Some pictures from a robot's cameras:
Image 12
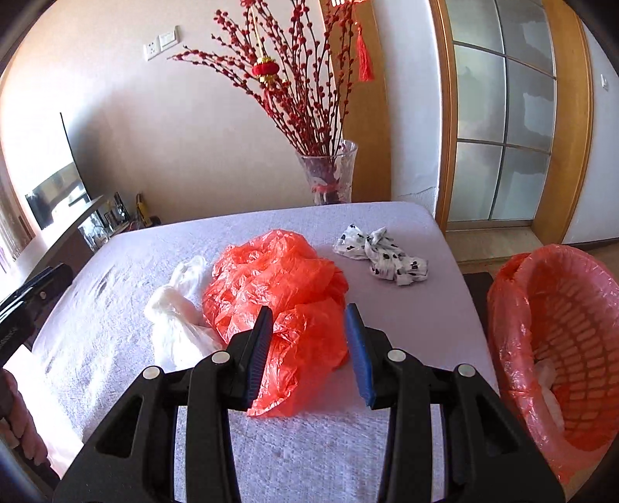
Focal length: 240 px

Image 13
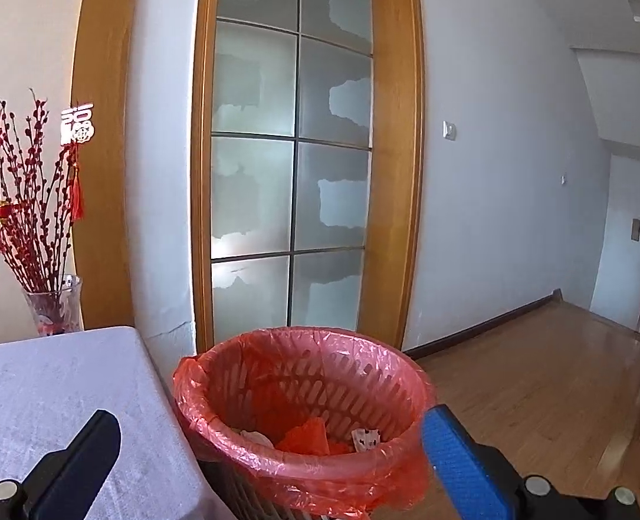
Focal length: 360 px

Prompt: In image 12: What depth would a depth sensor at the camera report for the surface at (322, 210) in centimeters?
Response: 34.5

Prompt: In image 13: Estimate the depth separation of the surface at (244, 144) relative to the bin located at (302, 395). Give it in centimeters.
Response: 87.2

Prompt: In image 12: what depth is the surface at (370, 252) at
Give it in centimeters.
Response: 22.8

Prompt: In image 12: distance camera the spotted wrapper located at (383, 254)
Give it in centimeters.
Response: 22.2

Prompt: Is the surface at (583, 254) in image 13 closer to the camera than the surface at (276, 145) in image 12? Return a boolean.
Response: False

